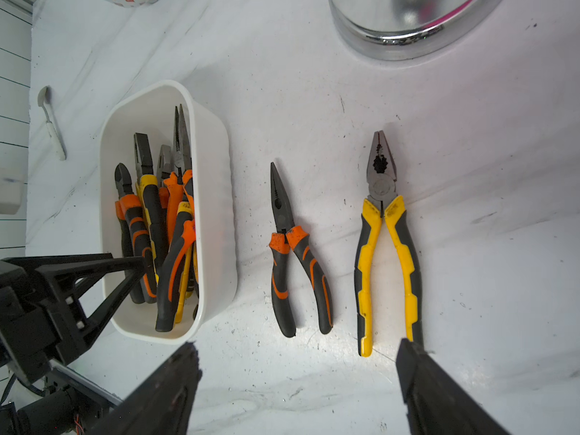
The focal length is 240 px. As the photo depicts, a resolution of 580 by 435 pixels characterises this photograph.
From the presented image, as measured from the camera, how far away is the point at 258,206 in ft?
0.89

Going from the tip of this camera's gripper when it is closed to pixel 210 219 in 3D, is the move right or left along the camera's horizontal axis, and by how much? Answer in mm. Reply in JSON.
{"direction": "left", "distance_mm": 80}

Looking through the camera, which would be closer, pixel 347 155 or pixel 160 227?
pixel 347 155

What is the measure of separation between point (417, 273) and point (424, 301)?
28 millimetres

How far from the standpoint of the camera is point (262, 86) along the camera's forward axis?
0.27 meters

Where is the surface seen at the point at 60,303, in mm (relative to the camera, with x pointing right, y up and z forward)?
(-175, -61, 193)

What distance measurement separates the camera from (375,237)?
198 mm

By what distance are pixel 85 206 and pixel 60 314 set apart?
0.33m

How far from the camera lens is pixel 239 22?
29.0cm

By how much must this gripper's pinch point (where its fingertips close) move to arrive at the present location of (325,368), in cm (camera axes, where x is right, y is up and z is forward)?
(3.0, -8.5, 13.8)

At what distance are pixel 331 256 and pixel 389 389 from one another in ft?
0.38

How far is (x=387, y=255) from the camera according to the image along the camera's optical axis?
0.681 ft

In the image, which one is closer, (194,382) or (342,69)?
(194,382)

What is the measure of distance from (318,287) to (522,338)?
149mm

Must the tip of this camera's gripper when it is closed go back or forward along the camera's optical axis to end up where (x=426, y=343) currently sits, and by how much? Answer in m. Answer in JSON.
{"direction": "forward", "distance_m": 0.097}

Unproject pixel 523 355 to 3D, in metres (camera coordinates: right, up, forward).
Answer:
(0.163, -0.090, 0.164)

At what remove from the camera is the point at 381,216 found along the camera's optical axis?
7.77 inches

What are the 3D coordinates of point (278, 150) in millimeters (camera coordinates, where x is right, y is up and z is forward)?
(-12, 67, 261)

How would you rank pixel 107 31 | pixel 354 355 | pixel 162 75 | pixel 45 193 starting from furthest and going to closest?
pixel 45 193 > pixel 107 31 > pixel 162 75 > pixel 354 355

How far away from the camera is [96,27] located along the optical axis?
44.2 centimetres

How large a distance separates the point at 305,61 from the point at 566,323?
0.944 feet

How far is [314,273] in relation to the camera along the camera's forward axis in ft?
0.72

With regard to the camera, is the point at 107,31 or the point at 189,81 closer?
the point at 189,81

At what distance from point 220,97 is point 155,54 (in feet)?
0.51

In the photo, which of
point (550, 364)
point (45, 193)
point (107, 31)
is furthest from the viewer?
point (45, 193)

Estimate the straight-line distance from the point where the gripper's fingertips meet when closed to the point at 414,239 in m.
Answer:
0.15

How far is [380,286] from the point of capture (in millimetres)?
210
